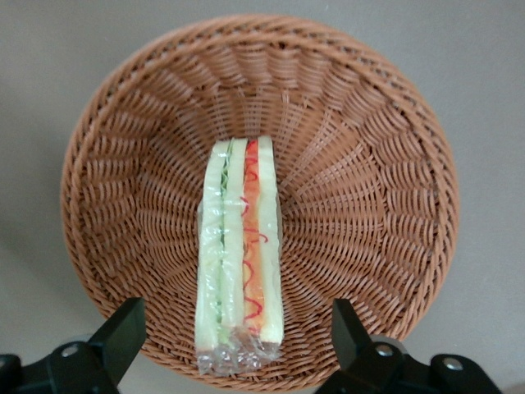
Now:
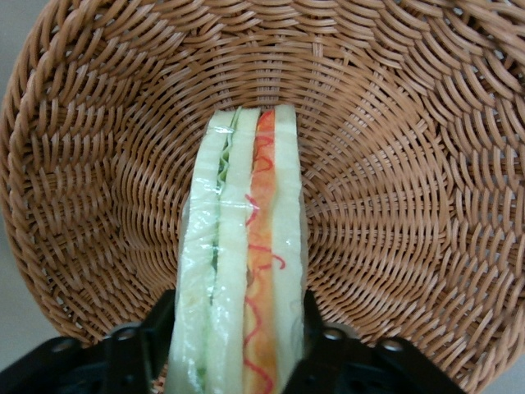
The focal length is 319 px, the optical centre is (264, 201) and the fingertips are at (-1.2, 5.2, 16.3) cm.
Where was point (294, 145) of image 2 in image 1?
[271, 164]
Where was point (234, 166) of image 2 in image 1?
[231, 178]
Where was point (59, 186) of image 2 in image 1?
[101, 197]
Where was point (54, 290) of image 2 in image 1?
[96, 276]
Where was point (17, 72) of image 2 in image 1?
[83, 119]
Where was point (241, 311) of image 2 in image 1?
[241, 266]
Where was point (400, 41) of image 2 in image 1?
[338, 94]
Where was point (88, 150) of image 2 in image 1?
[121, 171]
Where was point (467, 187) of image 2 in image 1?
[393, 189]
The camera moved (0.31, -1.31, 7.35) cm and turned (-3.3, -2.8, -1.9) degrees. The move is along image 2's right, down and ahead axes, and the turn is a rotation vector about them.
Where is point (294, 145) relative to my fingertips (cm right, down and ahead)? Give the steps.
Match in image 1: (271, 164)
Lens distortion: small
Without the rotation = (271, 164) rotated by (3.3, 2.8, 1.9) degrees = (288, 146)
Disparity in x = 288 - 294 = -6 px, too small to triangulate
Estimated depth ≈ 15.5 cm
Right of the camera = (x - centre x) * depth / focal length = (294 - 264) * 15.5 / 319 = 1.5 cm
Down from the camera = (y - centre y) * depth / focal length = (145 - 201) * 15.5 / 319 = -2.7 cm
From the fingertips = (right, down, depth) - fingertips = (1.5, -2.7, 15.5) - (-1.2, 5.2, 16.3) = (2.7, -7.9, -0.8) cm
Would the fingertips close on that exact spot? no
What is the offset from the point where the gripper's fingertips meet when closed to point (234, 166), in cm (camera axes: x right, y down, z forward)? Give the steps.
Match in image 1: (231, 178)
Lens distortion: small
Without the rotation = (231, 178) rotated by (3.3, 2.8, 1.9) degrees = (248, 159)
Disparity in x = 248 - 234 = 14 px
Pixels from centre = 248 - 264 = -16 px
Depth = (focal length * move right - pixels from centre * move ahead) / disparity = (319 * 0.31 - (-16) * 7.35) / 14 = (98.89 - (-117.6)) / 14 = 216.49 / 14 = 15.5 cm
Right of the camera = (x - centre x) * depth / focal length = (234 - 264) * 15.5 / 319 = -1.5 cm
Down from the camera = (y - centre y) * depth / focal length = (166 - 201) * 15.5 / 319 = -1.7 cm
From the fingertips = (right, down, depth) - fingertips = (-1.5, -1.7, 15.5) - (-1.2, 5.2, 16.3) = (-0.3, -6.9, -0.8) cm
Would the fingertips close on that exact spot? no
